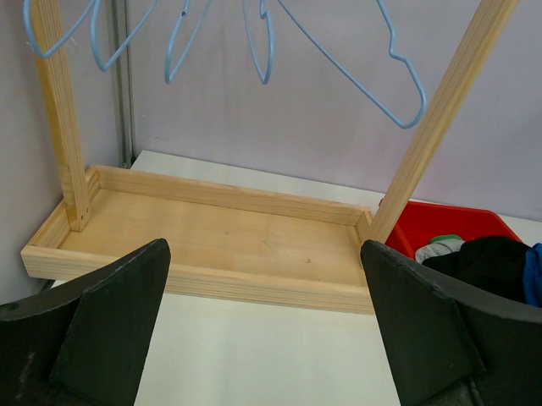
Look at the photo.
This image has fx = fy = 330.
Measured at the fingertips, my distance to the wooden post near <489, 19> is 422 mm.
